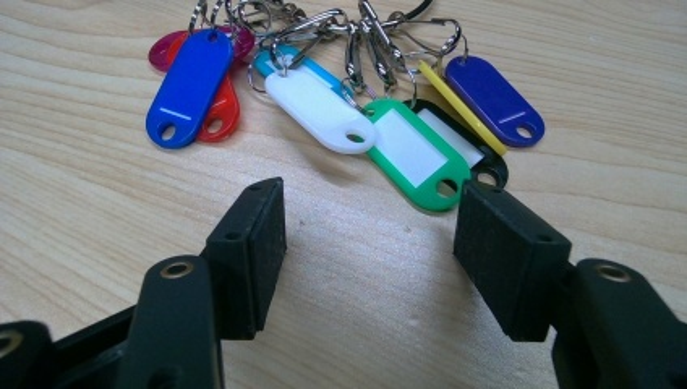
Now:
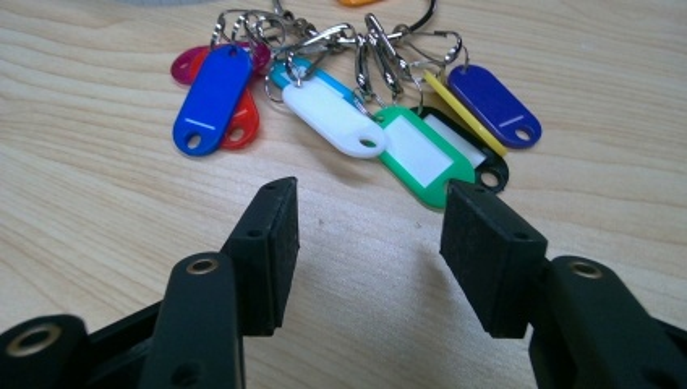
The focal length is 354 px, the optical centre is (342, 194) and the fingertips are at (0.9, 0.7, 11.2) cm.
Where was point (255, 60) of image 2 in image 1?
[237, 47]
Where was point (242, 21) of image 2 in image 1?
[223, 3]
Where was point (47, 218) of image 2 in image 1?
[4, 212]
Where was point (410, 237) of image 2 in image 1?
[398, 242]
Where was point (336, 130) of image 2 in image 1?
[321, 123]
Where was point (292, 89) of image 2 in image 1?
[276, 78]
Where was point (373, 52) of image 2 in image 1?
[366, 40]
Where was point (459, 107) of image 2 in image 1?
[456, 101]
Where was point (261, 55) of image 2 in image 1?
[245, 42]
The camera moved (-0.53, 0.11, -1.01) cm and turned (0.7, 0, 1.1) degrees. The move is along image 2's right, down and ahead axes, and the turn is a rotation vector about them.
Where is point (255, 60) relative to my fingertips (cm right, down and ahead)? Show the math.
Same point in image 1: (237, 47)
Lens distortion: small
With the camera's turn undone = (237, 47) rotated by (-0.7, 0, -1.1) degrees = (235, 54)
Disparity in x = 235 − 255 = -20 px
Pixels from centre = 235 − 342 = -107 px
Depth = (focal length × move right − pixels from centre × move ahead) / disparity = (354 × (-0.53) − (-107) × (-1.01)) / (-20) = (-187.62 − 108.07) / (-20) = -295.69 / (-20) = 14.8 cm
Right of the camera = (x − centre x) × depth / focal length = (255 − 342) × 14.8 / 354 = -3.6 cm
Down from the camera = (y − centre y) × depth / focal length = (60 − 194) × 14.8 / 354 = -5.6 cm
Offset = (right, down, depth) − fingertips = (-3.6, -5.6, 14.8) − (0.9, 0.7, 11.2) = (-4.5, -6.3, 3.6) cm
Is that point where the fingertips would close? no
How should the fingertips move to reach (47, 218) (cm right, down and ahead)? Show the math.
Same point in image 1: (4, 212)
Lens distortion: small
With the camera's turn undone = (4, 212) rotated by (-0.7, 0, -1.1) degrees = (4, 223)
Disparity in x = 4 − 47 = -43 px
Pixels from centre = 4 − 342 = -338 px
Depth = (focal length × move right − pixels from centre × move ahead) / disparity = (354 × (-0.53) − (-338) × (-1.01)) / (-43) = (-187.62 − 341.38) / (-43) = -529 / (-43) = 12.3 cm
Right of the camera ≈ -10.4 cm
Down from the camera ≈ 0.8 cm
Offset = (right, down, depth) − fingertips = (-10.4, 0.8, 12.3) − (0.9, 0.7, 11.2) = (-11.3, 0.1, 1.1) cm
Is that point where the fingertips would close? no
